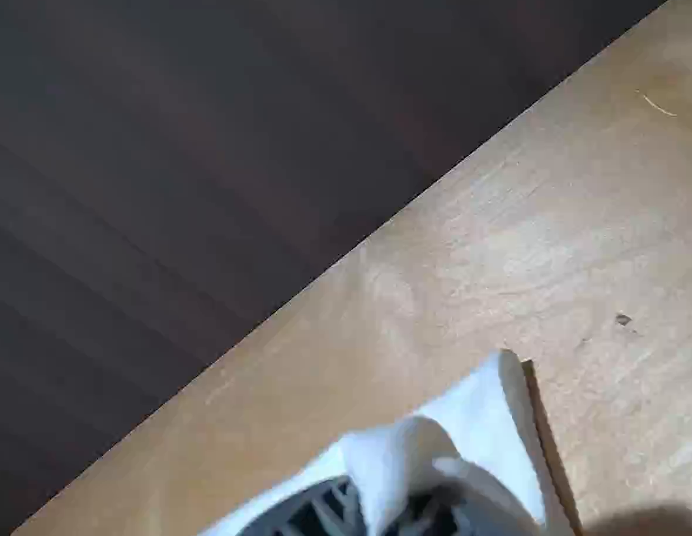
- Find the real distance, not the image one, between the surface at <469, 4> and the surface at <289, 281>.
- Somewhere around 57.1 centimeters.
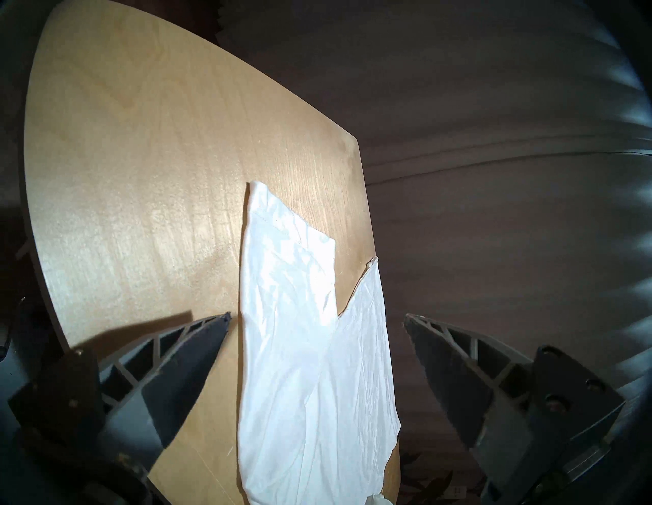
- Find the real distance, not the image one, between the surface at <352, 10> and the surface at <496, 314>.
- Somewhere around 151.2 centimeters.
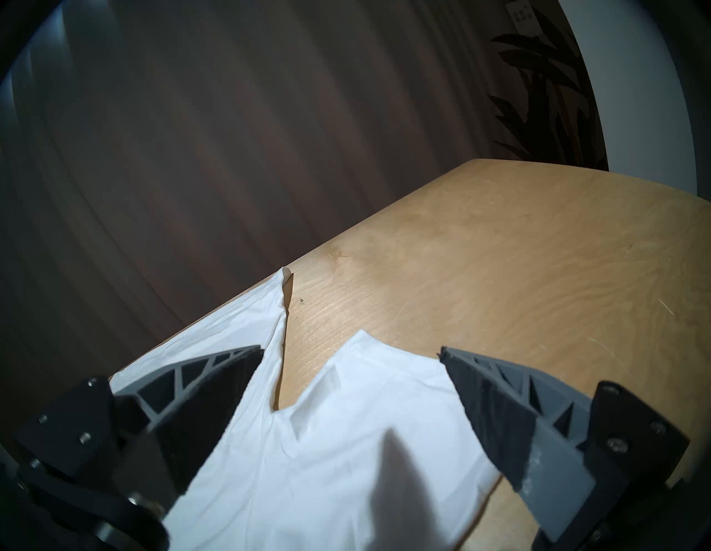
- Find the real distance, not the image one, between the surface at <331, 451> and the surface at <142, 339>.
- Somewhere around 133.0 centimeters.
